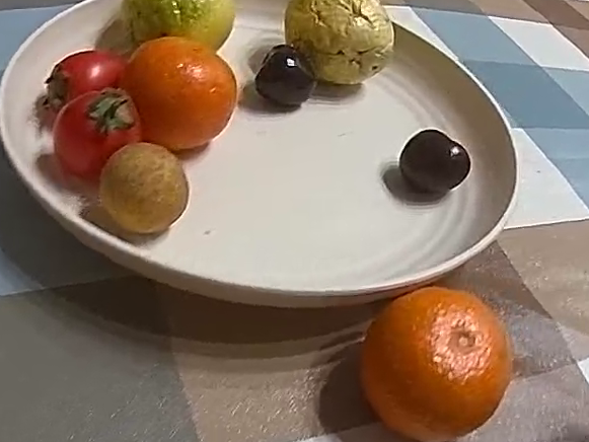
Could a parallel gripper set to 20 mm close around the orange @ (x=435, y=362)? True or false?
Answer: False.
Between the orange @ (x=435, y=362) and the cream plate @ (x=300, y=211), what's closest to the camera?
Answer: orange
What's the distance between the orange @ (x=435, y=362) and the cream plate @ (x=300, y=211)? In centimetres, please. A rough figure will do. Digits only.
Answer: 9
